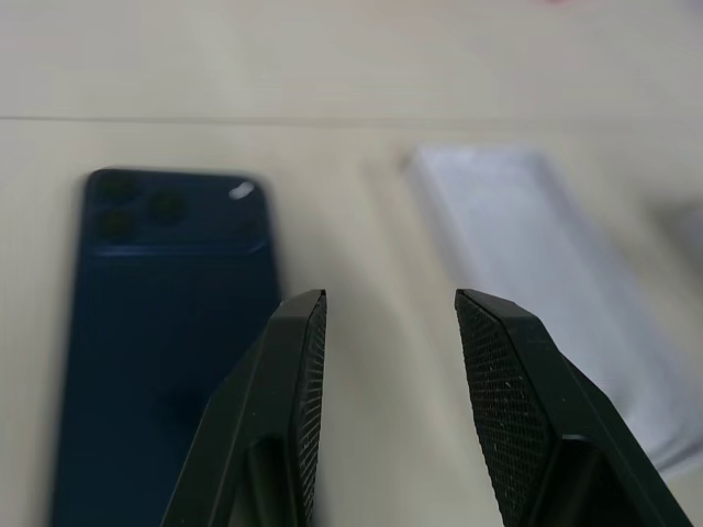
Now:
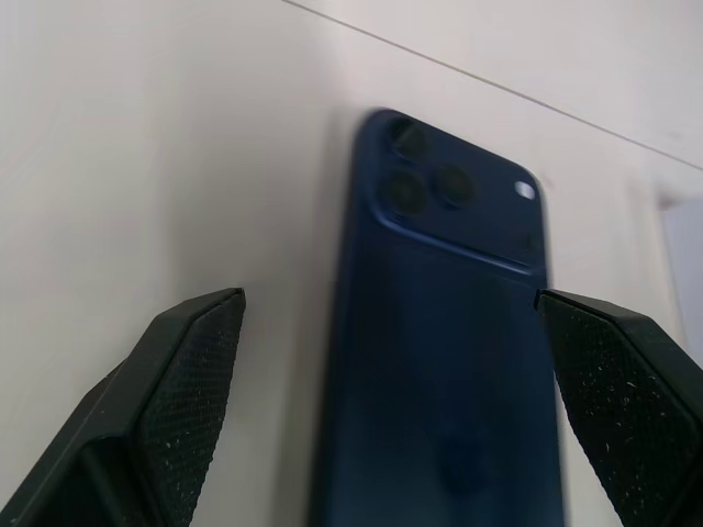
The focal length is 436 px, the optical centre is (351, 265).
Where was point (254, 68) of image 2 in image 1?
[9, 170]
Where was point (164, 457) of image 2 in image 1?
on the gripper
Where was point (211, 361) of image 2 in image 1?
on the gripper
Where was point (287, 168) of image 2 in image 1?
[43, 229]
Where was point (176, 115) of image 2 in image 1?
out of view
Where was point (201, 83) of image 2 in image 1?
out of view
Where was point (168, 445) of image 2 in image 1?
on the gripper
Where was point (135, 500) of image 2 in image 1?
on the gripper
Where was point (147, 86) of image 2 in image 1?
out of view
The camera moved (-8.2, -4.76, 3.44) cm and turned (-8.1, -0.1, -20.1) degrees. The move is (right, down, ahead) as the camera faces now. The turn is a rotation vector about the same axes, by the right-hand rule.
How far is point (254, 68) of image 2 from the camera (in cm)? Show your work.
In image 1: (9, 170)
Lens distortion: small
Without the rotation = (9, 170) rotated by (8.1, 0.1, 20.1) degrees = (57, -17)
Shift in x = 57 - 254 = -197 px
Pixels from centre = 57 - 351 = -294 px
Depth = (focal length * move right - pixels from centre * move ahead) / shift = (436 * (-8.2) - (-294) * 3.44) / (-197) = (-3575.2 - (-1011.36)) / (-197) = -2563.84 / (-197) = 13.0 cm
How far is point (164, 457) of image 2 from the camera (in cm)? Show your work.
In image 1: it moves with the camera, so can't triangulate
Depth by eye: about 6.1 cm
